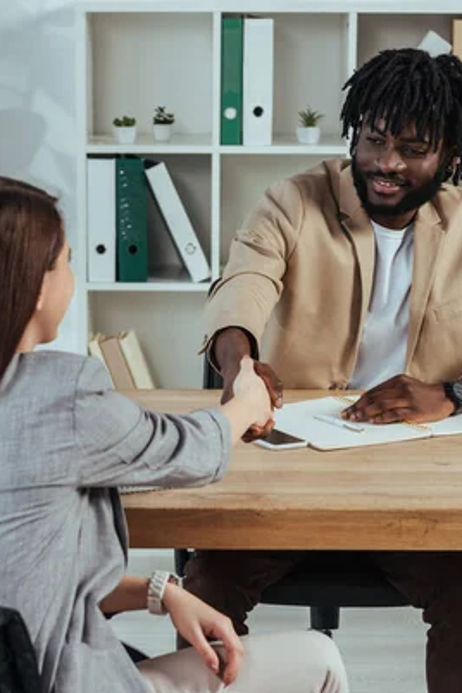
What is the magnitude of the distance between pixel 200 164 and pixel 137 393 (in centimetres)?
146

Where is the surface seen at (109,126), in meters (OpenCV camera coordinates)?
(-0.33, -0.60, 3.67)

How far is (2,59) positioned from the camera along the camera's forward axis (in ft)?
11.8

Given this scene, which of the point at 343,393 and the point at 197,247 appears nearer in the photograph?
the point at 343,393

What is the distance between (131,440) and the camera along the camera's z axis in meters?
1.42

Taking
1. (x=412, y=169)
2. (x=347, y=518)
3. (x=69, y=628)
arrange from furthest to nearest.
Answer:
(x=412, y=169)
(x=347, y=518)
(x=69, y=628)

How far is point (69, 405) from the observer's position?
135 cm

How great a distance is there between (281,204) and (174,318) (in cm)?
126

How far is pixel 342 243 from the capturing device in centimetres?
251

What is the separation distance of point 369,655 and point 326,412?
101cm

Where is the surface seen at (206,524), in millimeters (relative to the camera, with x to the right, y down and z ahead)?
(-32, 230, 1718)

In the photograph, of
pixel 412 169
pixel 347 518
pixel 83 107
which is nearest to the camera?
pixel 347 518

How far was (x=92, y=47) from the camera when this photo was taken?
360 centimetres

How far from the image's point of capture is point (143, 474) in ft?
4.77

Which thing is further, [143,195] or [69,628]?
[143,195]

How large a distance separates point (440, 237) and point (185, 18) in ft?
4.53

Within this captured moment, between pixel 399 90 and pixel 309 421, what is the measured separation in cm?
75

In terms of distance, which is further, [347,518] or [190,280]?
[190,280]

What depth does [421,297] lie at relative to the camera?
2.49 m

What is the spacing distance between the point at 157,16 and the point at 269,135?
1.59 feet

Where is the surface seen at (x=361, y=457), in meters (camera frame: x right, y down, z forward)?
(0.19, 0.16, 1.93)

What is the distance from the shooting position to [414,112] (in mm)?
2500

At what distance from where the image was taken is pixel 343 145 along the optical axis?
3.45 meters
